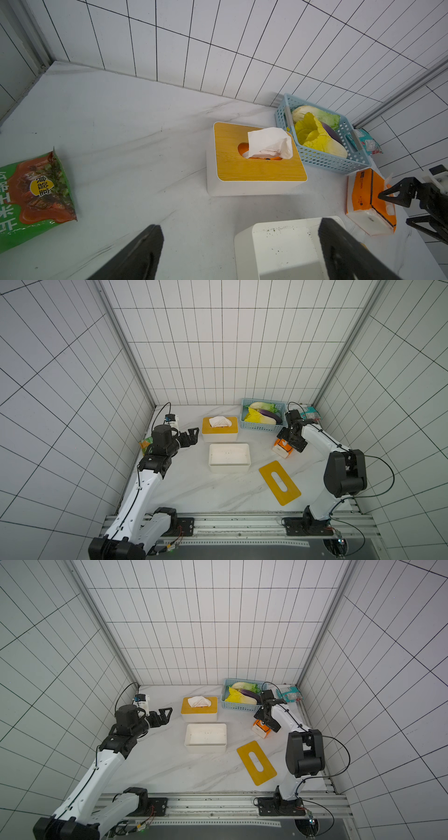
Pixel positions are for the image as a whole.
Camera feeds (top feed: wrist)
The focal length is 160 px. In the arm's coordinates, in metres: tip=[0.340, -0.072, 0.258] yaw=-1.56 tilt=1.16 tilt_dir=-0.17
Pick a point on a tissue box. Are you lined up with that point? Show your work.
Tissue box: pixel (247, 170)
Spot straight below the gripper: (180, 256)
Gap right in the image: about 0.091 m
Gap up in the image: about 0.124 m
Image right, in the arm's axes = (cos(yaw), sin(yaw)) = (cos(-1.56), sin(-1.56)) = (0.011, -1.000)
Image up, in the arm's axes = (-sin(yaw), cos(yaw)) = (1.000, 0.011)
Move = gap right * image right + gap up * image up = 0.091 * (0.011, -1.000) + 0.124 * (1.000, 0.011) = (0.125, -0.090) m
Target = tip + move = (0.340, -0.072) + (0.125, -0.090) = (0.465, -0.162) m
Distance to move = sqrt(0.125^2 + (-0.090)^2) = 0.154 m
Lined up (within 0.02 m)? 0.154 >= 0.02, so no
